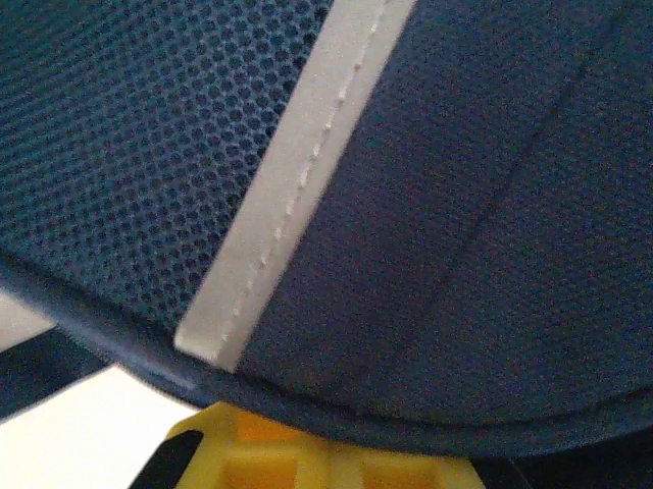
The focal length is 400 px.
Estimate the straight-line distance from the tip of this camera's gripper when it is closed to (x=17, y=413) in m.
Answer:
0.152

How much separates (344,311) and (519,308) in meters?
0.030

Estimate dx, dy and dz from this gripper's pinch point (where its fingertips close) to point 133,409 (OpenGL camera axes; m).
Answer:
(-0.078, -0.032, -0.065)

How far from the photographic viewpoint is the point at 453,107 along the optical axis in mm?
64

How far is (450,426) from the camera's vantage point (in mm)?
65

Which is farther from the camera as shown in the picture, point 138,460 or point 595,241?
point 138,460

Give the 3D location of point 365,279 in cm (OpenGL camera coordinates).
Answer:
(0.7, -0.6, -6.9)

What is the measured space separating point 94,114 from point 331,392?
0.069 metres

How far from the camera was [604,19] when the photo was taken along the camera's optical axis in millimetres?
62

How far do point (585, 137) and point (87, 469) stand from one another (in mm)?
204

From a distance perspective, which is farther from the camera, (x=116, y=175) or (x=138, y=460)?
(x=138, y=460)

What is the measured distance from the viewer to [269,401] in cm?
6.4

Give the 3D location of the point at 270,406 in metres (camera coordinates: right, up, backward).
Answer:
(-0.009, -0.026, -0.064)

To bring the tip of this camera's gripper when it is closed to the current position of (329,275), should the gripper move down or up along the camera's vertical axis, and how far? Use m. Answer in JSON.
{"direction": "up", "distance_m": 0.028}

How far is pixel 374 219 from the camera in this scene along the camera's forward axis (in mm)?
67

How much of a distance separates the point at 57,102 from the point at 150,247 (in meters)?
0.034

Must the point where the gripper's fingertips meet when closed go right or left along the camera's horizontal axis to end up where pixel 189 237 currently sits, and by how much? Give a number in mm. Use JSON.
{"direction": "left", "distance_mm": 27}

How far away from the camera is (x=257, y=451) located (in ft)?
0.193

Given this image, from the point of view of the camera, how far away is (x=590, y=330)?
71mm

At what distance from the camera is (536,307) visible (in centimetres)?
6.9

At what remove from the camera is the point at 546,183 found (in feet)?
0.212

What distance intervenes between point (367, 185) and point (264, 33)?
3.3 cm

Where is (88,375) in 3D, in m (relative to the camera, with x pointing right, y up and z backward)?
(-0.095, -0.053, -0.160)
